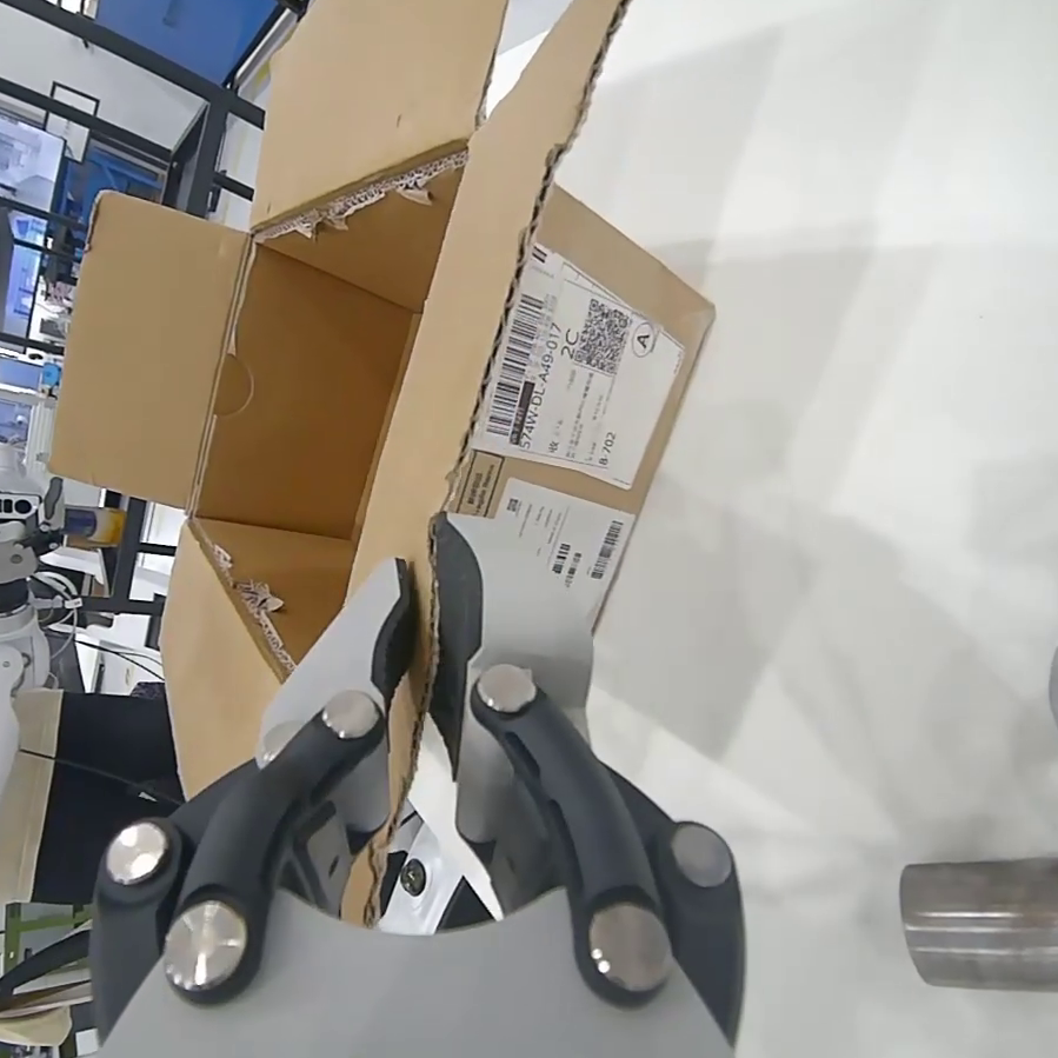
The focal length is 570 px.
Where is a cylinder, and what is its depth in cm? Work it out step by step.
Location: (1007, 923)
Edges: (1006, 859), (1012, 992)
Span in pixels = √((1012 − 1006)² + (992 − 859)²) = 133 px
Physical span ≈ 3.7 cm
Depth = focal length × physical span ÷ span in pixels = 570 × 3.7 ÷ 133 = 15.9 cm
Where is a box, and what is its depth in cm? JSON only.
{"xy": [297, 358], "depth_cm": 47.3}
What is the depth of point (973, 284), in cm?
20.0
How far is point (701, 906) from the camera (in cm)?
6.3
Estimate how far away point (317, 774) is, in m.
0.077
